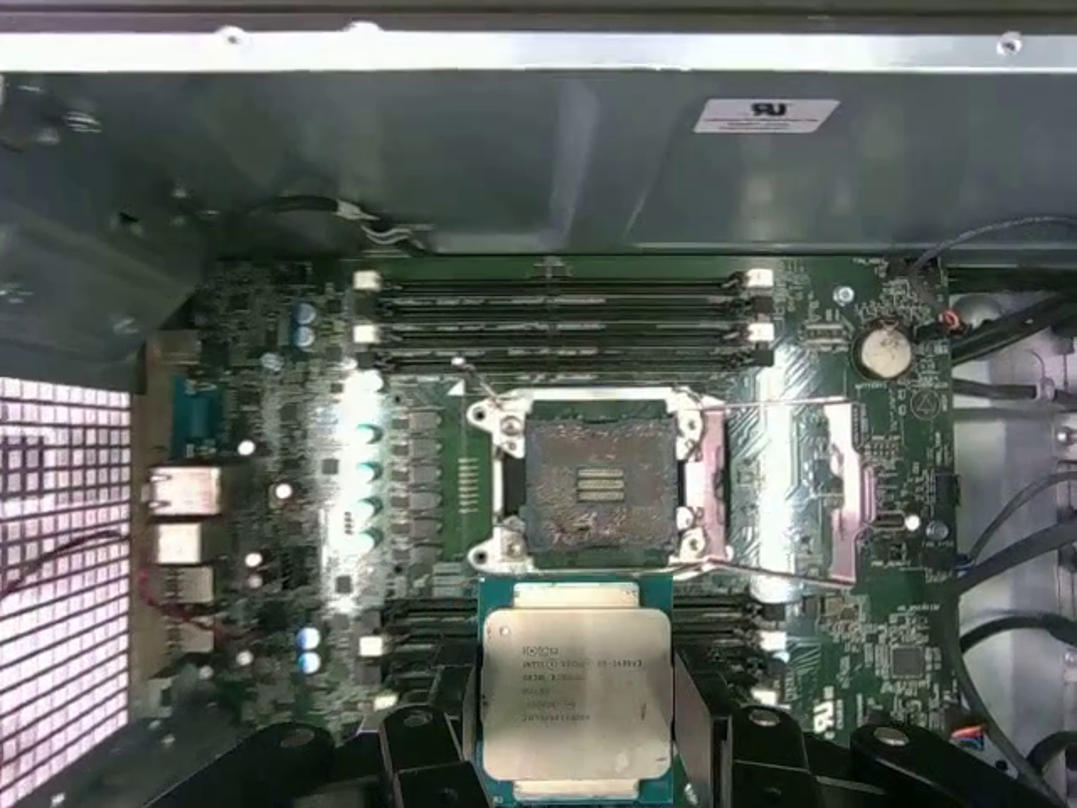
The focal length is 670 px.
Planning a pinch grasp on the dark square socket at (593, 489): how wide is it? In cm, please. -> About 5.9cm across.
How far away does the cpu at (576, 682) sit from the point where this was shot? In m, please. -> That's 0.150m.
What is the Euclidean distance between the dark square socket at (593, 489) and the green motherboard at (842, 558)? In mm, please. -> That's roughly 102mm.
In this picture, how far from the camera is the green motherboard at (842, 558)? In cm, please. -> Its depth is about 26.1cm.
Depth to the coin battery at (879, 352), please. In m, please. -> I'd say 0.261m.
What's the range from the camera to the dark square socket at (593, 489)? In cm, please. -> The depth is 26.0cm.
